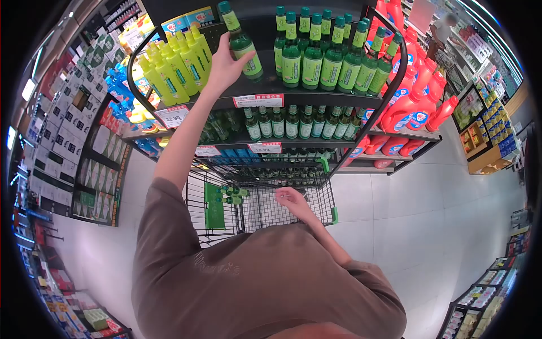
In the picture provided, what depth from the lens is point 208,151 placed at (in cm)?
78.8

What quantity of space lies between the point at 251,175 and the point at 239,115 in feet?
1.723

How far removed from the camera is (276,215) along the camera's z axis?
3.591 feet

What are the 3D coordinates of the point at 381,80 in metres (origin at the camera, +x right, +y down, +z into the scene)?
(0.306, -0.245, 0.374)

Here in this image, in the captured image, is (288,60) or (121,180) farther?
(121,180)

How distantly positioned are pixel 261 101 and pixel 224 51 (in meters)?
0.200

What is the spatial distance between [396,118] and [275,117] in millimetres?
617

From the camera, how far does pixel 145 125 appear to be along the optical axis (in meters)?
0.789

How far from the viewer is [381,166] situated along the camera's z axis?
132.4 cm

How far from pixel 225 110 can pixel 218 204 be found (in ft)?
1.840

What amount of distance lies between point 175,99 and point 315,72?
432 mm

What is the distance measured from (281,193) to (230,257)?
0.965 ft

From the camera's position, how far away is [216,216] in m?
0.913

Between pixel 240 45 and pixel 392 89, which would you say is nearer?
pixel 240 45

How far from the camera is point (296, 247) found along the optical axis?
35.4 cm

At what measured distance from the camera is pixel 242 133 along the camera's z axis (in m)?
0.754

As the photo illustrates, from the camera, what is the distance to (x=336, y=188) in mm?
1571

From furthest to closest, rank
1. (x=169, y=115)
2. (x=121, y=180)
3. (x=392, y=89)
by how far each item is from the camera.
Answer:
(x=121, y=180) → (x=169, y=115) → (x=392, y=89)

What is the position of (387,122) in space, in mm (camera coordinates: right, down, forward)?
(573, -225, 715)

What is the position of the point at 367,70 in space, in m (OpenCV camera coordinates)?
(0.248, -0.256, 0.355)

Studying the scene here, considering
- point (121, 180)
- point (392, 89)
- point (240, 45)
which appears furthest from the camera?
point (121, 180)

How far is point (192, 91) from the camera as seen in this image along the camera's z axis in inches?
18.96

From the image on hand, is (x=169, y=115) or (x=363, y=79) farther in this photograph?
(x=169, y=115)
